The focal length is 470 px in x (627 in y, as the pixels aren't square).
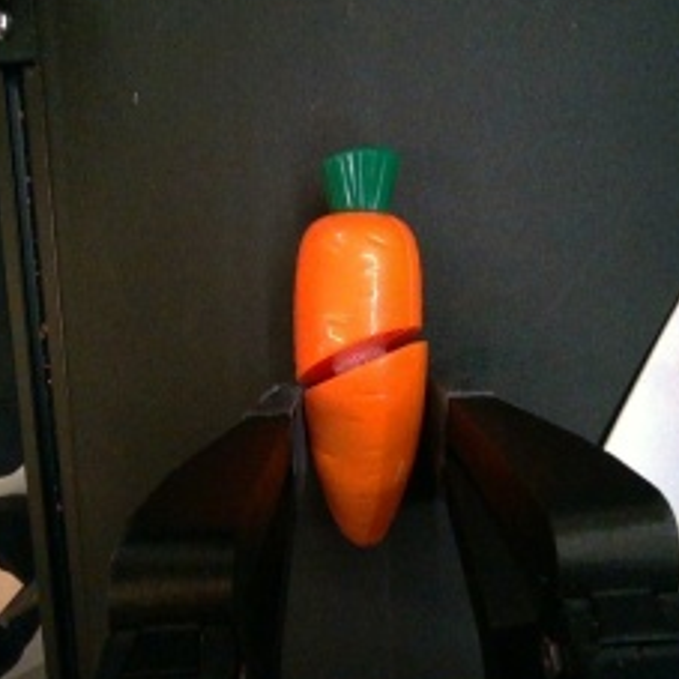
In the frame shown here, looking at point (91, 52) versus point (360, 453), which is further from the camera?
point (91, 52)

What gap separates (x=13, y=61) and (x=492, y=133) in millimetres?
160

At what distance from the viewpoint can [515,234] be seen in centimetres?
14.6

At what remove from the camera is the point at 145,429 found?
0.164 m

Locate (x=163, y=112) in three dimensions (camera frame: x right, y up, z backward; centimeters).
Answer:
(-5.9, 5.7, -15.6)

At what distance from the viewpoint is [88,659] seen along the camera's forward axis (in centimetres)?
17.1

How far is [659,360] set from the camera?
0.462 feet

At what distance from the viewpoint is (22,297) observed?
0.537ft

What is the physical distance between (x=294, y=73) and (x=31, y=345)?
116 mm

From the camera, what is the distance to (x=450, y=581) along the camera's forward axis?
0.531 ft

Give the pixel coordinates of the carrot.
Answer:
(363, 342)

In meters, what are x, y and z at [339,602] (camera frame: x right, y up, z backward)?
(0.000, -0.069, -0.165)

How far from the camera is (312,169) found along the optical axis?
15.3 centimetres

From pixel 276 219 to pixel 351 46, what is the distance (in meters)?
0.048

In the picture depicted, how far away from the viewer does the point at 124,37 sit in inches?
6.09

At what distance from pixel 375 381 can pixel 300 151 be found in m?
0.067
